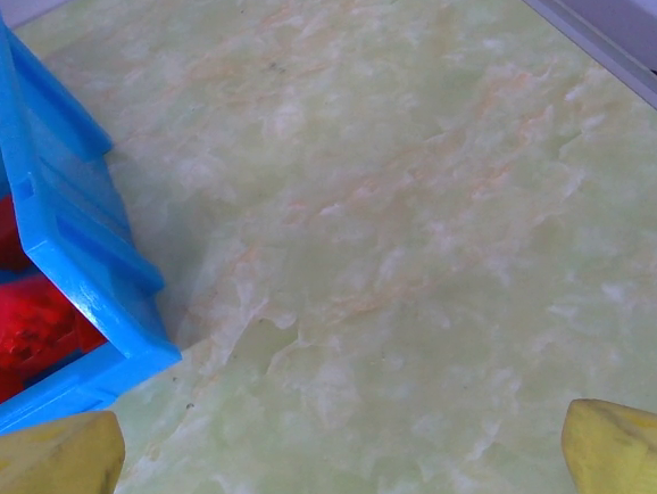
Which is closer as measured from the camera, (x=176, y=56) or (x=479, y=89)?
(x=479, y=89)

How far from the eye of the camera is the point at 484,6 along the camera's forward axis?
340 mm

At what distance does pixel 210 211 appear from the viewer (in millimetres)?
306

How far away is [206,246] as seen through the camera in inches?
11.59

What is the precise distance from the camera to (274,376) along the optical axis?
249mm

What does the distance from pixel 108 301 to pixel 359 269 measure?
137 mm

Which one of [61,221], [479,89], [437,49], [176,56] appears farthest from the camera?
[176,56]

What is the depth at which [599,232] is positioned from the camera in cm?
24.8

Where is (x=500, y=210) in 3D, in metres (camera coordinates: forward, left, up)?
(0.266, -0.104, 0.022)

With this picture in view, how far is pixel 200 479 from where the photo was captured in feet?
0.763

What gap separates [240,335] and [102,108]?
242 mm

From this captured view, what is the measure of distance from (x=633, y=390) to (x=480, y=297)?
3.32 inches

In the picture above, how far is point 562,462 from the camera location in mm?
205

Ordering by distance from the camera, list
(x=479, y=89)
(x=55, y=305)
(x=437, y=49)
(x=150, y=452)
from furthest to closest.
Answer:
1. (x=437, y=49)
2. (x=479, y=89)
3. (x=55, y=305)
4. (x=150, y=452)

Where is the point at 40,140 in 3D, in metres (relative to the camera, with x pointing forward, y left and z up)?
(0.243, 0.158, 0.058)

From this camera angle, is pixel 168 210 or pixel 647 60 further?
pixel 647 60

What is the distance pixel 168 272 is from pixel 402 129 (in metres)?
0.185

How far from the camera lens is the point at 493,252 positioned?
25.5 cm

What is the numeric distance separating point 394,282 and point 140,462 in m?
0.175

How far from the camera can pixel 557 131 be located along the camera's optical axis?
281mm

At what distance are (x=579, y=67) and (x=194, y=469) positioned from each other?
0.348m

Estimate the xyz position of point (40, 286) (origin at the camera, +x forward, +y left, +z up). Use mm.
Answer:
(265, 173, -24)
